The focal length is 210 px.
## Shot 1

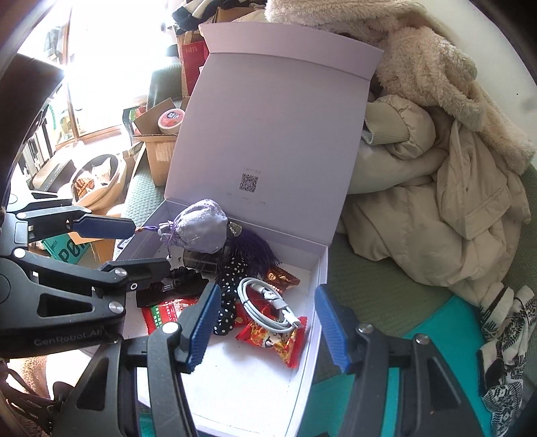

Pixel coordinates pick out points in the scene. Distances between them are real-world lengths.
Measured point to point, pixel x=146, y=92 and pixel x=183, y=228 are one hundred twenty-three centimetres apart.
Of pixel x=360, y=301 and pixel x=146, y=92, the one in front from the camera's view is pixel x=360, y=301.
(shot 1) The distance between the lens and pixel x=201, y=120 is twenty-three centimetres.
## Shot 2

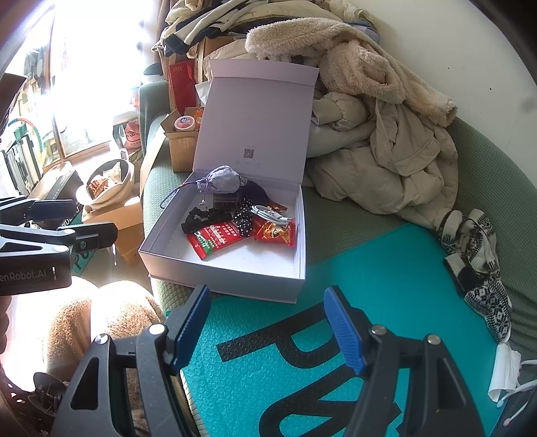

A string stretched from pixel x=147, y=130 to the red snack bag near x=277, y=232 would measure ninety-five centimetres.
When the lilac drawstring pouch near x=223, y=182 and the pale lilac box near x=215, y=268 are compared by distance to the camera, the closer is the pale lilac box.
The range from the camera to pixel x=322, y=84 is forty-two centimetres.
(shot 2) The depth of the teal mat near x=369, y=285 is thirty-one centimetres.
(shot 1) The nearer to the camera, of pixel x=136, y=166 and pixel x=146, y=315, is pixel x=146, y=315.
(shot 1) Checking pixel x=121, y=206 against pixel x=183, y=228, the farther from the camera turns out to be pixel x=121, y=206.
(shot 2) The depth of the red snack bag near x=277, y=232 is thirty-three centimetres.
